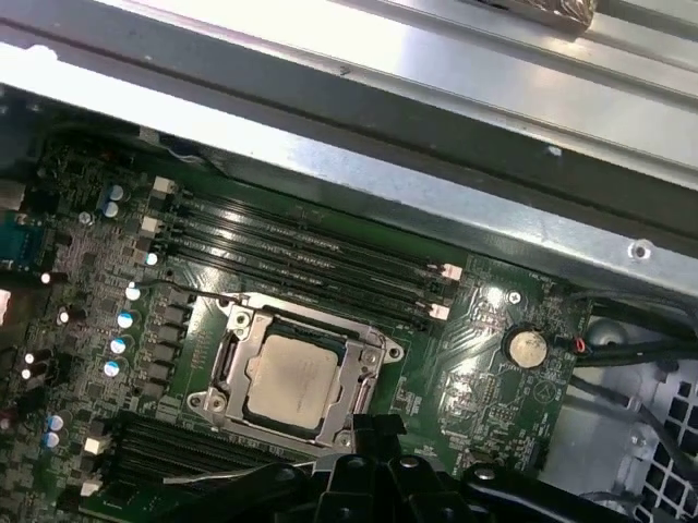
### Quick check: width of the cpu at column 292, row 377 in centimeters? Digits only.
4.4

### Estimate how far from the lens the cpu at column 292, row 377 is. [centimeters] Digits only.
22.6

